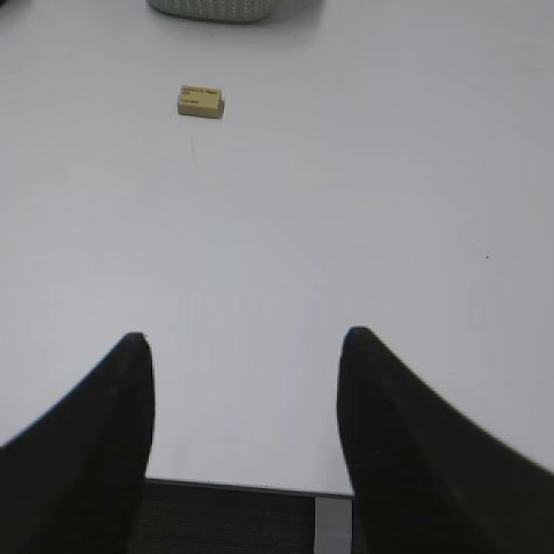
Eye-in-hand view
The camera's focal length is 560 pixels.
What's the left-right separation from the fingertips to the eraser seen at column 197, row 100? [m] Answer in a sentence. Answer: The lateral shift required before the jaws line up with the eraser seen at column 197, row 100 is 0.033 m to the left.
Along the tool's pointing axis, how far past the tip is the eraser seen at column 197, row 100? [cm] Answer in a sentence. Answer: The approach depth from the fingertips to the eraser seen at column 197, row 100 is about 34.6 cm.
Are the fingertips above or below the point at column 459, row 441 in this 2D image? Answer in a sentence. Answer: The fingertips appear above the point at column 459, row 441 in the 2D image.
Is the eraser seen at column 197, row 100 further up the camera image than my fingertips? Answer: Yes.
